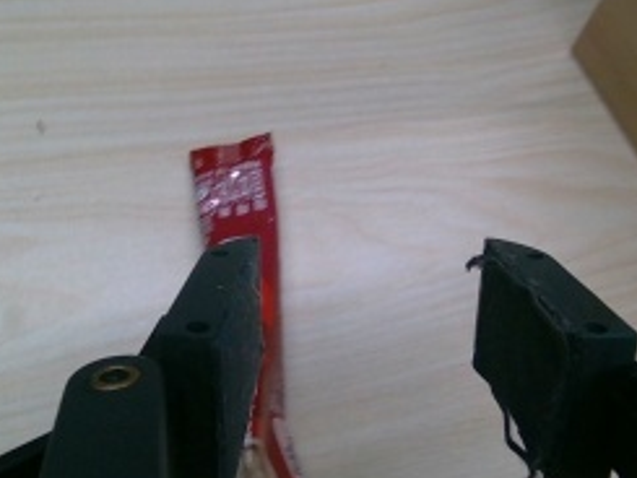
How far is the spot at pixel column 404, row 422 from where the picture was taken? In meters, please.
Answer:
0.145
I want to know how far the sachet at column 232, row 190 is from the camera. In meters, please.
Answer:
0.170
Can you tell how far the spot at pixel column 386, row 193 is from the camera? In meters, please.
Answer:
0.184
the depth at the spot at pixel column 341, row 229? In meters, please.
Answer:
0.175
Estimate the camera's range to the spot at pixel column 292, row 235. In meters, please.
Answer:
0.173
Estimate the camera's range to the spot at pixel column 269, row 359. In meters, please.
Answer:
0.146
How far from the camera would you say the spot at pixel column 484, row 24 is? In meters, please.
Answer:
0.236
